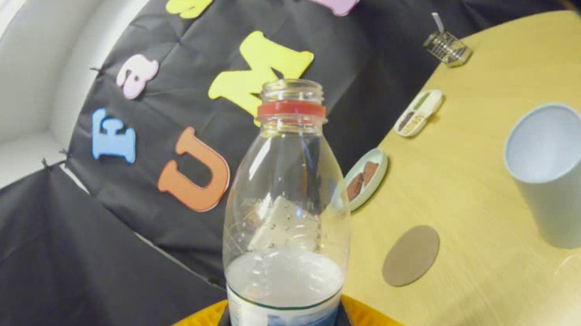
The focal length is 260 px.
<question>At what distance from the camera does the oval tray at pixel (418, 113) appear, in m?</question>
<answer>0.586</answer>
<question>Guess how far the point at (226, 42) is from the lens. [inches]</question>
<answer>36.4</answer>
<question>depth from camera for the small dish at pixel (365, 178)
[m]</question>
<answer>0.586</answer>
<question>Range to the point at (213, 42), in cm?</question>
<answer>93.6</answer>
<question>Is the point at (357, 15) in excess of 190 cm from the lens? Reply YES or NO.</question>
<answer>NO.</answer>
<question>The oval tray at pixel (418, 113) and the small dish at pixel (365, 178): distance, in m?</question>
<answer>0.242</answer>
